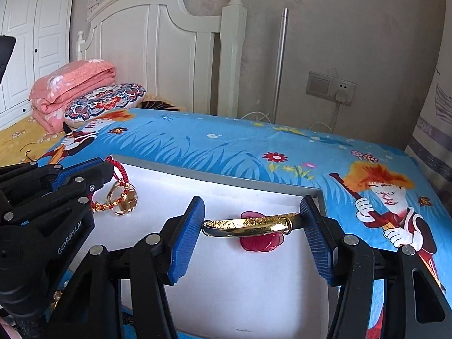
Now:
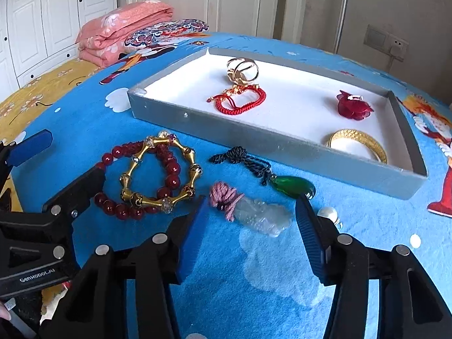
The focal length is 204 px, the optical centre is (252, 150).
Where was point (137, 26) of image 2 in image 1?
[80, 88]
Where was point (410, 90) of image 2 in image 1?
[357, 151]
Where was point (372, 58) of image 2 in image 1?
[316, 107]
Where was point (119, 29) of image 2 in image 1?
[63, 93]
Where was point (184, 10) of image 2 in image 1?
[125, 69]
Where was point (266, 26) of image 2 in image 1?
[202, 86]
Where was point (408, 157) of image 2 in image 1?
[326, 300]
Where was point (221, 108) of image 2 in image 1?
hidden
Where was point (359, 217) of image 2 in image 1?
out of view
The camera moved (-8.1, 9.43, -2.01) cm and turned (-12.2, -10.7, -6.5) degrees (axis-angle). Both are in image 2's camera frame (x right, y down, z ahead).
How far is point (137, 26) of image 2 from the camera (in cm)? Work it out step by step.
Match in image 1: (80, 88)
Lens distortion: too large to triangulate
Depth by eye ~ 82.4 cm
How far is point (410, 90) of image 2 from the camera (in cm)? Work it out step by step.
Match in image 1: (357, 151)
Lens distortion: too large to triangulate
Depth by eye ~ 35.8 cm
